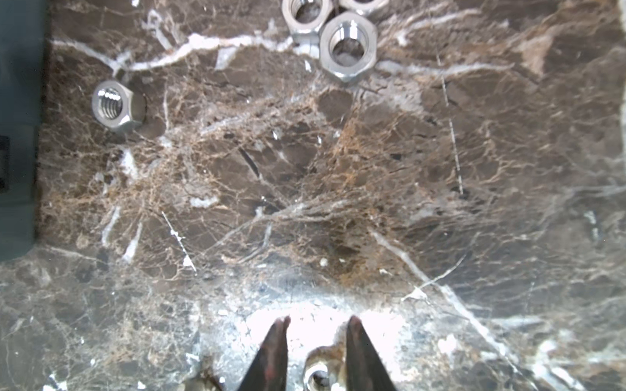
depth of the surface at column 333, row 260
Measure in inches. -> 5.0 in
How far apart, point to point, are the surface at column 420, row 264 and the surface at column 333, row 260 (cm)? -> 4.1 cm
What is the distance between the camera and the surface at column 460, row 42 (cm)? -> 10.8 cm
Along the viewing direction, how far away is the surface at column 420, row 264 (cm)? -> 11.9 cm
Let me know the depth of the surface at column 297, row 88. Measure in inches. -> 4.7 in
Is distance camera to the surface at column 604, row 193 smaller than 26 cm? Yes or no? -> yes
